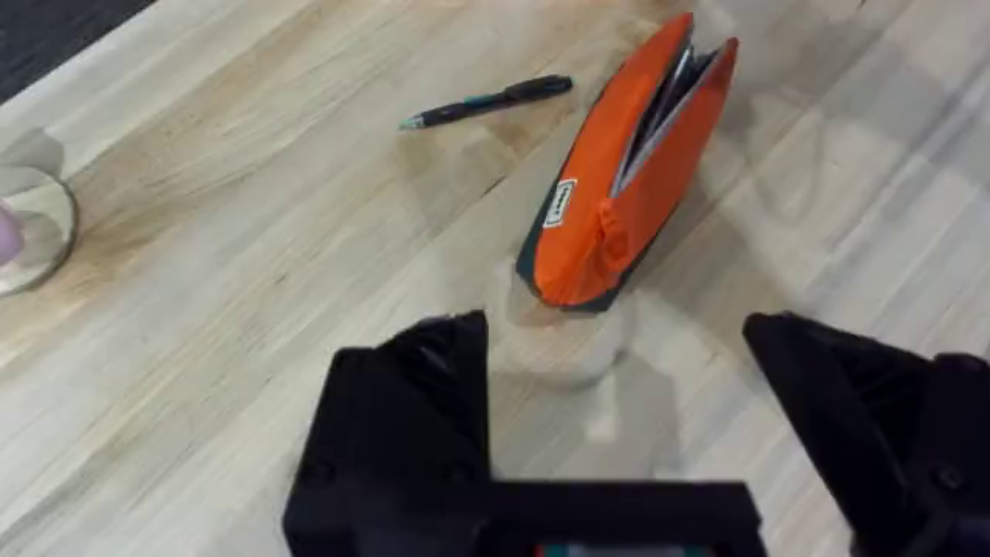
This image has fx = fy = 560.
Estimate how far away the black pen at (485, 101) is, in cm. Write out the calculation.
Actual size: about 14.3 cm
Opposite edges: (403, 122), (571, 80)
Apparent size = sqrt((571 - 403)^2 + (122 - 80)^2) = 173 px
Distance from the camera = focal length * actual size / apparent size = 560 * 14.3 / 173 = 46.3 cm
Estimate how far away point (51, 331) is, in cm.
39.8
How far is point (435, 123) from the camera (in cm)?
45.4
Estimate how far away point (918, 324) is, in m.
0.435
